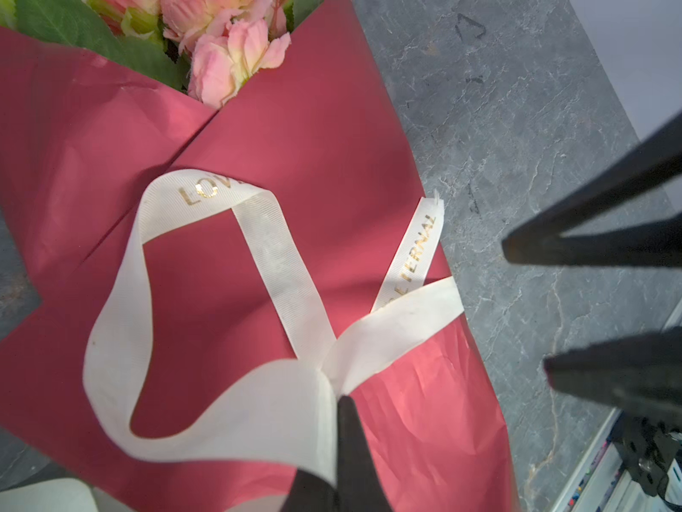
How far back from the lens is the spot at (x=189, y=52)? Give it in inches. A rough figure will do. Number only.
7
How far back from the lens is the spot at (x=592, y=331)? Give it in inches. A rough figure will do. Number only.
13
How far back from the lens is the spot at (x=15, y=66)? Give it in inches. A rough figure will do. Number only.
5
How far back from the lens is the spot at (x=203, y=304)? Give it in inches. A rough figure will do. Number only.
6
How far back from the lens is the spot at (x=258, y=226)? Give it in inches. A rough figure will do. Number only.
6
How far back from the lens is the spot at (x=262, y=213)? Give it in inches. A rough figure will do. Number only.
6
